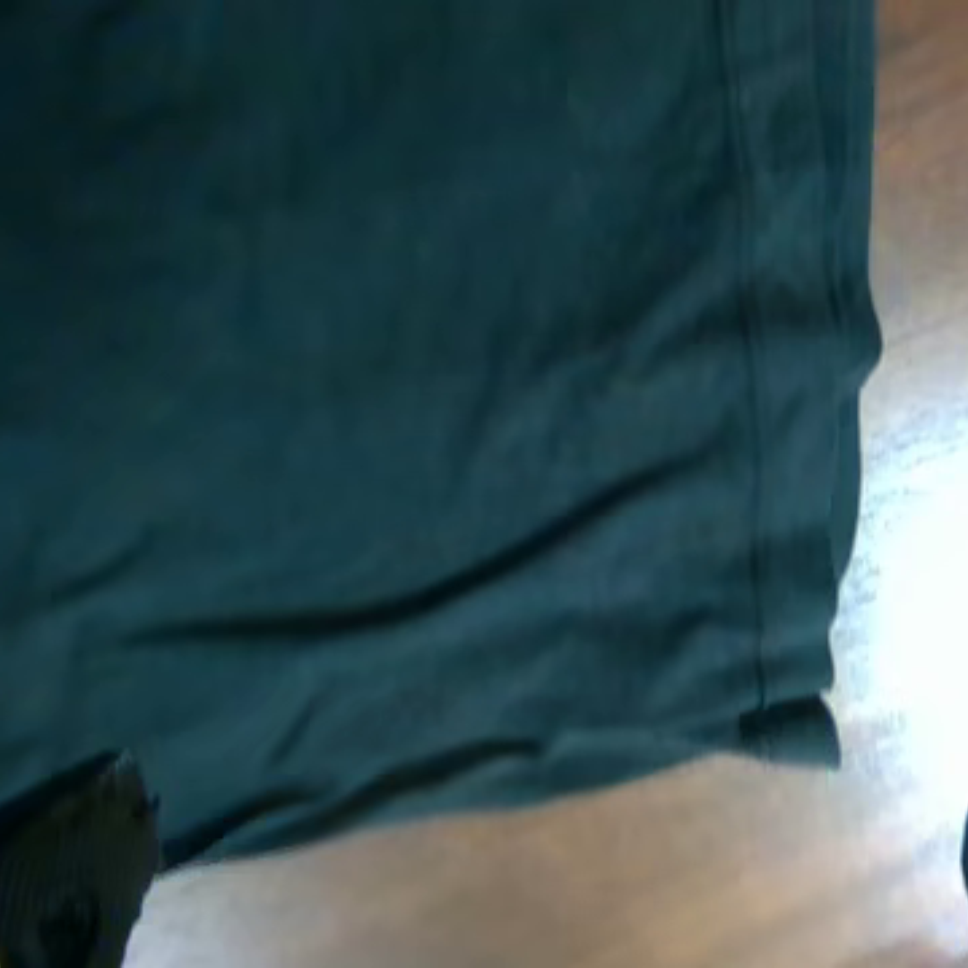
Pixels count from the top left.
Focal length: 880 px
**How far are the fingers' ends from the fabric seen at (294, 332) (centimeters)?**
~18.0 cm

